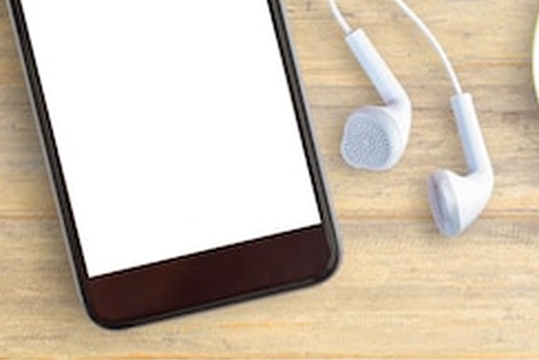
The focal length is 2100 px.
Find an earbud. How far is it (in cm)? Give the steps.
Pixel: (467, 186)
Edge pixels: (453, 235), (471, 98)
Size in the image = √((471 − 453)² + (235 − 98)²) = 138 px
Real size ≈ 3.6 cm
Depth = focal length × real size ÷ size in the image = 2100 × 3.6 ÷ 138 = 54.8 cm
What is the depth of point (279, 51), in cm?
55.7
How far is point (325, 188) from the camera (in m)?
0.560
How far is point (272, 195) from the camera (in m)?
0.559
